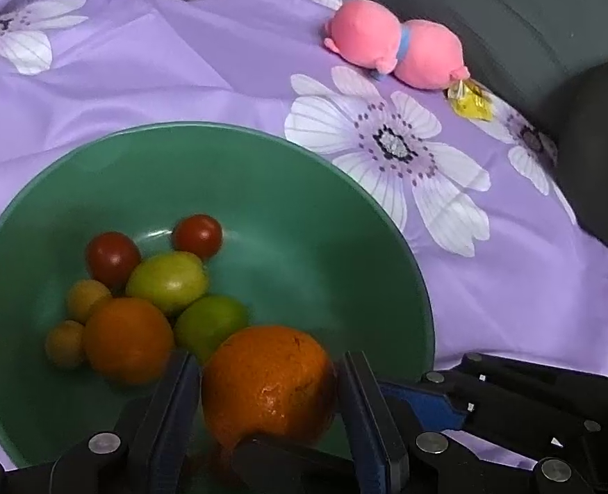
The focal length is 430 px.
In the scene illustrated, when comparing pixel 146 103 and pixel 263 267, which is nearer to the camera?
pixel 263 267

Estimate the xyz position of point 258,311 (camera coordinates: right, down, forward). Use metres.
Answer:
(-0.026, 0.038, 0.248)

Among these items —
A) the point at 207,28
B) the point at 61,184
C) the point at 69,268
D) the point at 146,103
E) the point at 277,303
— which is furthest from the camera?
the point at 207,28

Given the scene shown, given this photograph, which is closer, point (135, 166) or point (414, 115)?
point (135, 166)

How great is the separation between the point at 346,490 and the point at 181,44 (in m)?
0.379

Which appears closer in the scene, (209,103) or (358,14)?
(209,103)

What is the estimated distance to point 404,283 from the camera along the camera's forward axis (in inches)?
8.06

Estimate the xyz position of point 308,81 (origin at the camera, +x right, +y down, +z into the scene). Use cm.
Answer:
(0.7, -17.2, 42.2)

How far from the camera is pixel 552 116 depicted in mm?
532

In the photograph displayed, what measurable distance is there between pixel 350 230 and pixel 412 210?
14.0 centimetres

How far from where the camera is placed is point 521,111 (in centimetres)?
55.6

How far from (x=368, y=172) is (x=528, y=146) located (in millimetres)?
336

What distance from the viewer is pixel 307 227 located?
9.90 inches

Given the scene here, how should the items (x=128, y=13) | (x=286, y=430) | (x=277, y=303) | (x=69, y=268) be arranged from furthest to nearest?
(x=128, y=13) → (x=277, y=303) → (x=69, y=268) → (x=286, y=430)

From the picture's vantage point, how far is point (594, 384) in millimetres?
129

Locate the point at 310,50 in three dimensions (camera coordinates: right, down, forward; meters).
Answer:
(0.011, -0.231, 0.468)

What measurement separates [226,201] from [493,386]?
181 mm

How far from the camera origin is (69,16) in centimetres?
35.2

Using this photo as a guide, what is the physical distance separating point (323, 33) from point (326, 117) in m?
0.211

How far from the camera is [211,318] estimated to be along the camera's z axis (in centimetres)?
20.7

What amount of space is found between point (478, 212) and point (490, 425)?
0.296 meters

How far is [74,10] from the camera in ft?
1.211

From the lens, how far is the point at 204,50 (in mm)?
393
